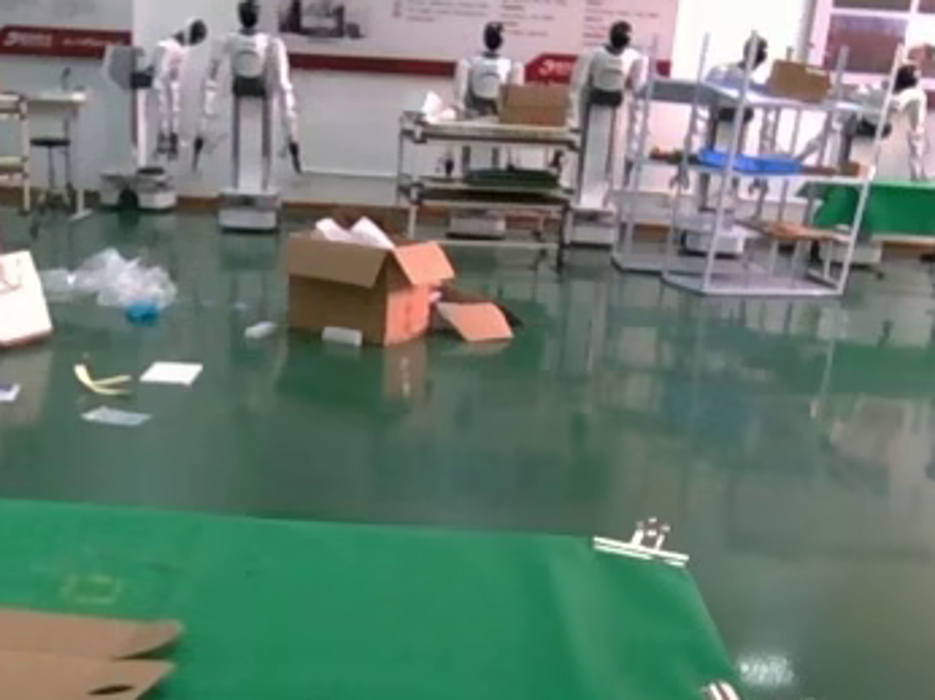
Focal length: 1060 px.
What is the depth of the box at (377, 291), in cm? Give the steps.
True size ≈ 61.1 cm
Endpoints: (290, 284), (430, 296)
Size in pixels = √((430 − 290)² + (296 − 284)²) = 141 px
Distance from the camera = focal length × true size / size in pixels = 1060 × 61.1 / 141 = 459.3 cm
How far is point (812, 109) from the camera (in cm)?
604.3
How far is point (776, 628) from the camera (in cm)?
240.5
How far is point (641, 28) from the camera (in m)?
6.653
